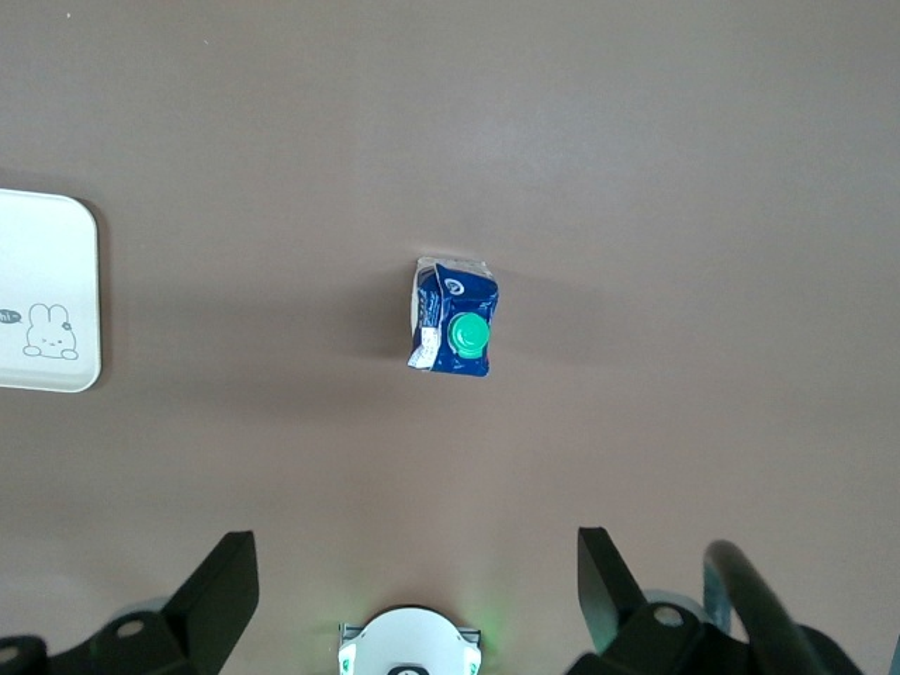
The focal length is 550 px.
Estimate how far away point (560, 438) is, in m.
0.668
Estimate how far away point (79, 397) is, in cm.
63.5
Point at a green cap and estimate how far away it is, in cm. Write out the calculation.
Position in the image: (470, 331)
Edges: (469, 312), (469, 357)
Size in pixels = 357 - 312 = 45 px
Physical size ≈ 3.5 cm
Distance = focal length × physical size / size in pixels = 550 × 3.5 / 45 = 42.8 cm
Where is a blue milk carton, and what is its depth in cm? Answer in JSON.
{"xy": [454, 291], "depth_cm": 43.8}
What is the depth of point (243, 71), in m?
0.560
